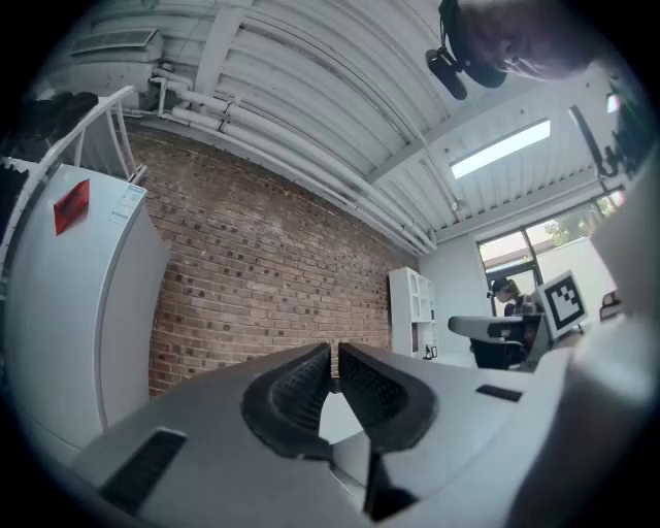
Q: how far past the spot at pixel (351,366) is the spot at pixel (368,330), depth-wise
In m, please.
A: 1.431 m
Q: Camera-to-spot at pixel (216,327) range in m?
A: 0.768 m
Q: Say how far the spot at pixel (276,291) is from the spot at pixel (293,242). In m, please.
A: 0.430 m
